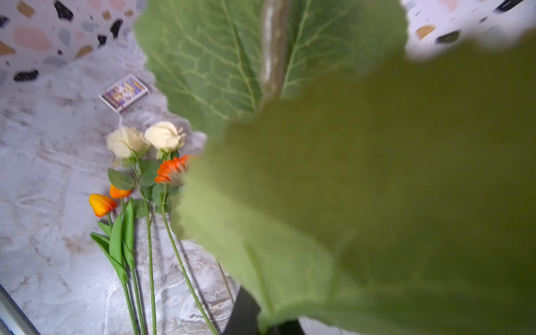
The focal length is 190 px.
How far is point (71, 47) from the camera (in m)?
0.509
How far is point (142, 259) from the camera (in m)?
0.361
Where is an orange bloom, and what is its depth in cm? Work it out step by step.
Position in the image: (103, 204)
Opposite edges: (95, 194), (108, 212)
Size in the image = sqrt((108 - 95)^2 + (212 - 194)^2) = 22 px
True size: about 4.1 cm
Distance = focal length * true size / size in the image = 190 * 4.1 / 22 = 35.4 cm
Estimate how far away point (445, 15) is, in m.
0.311
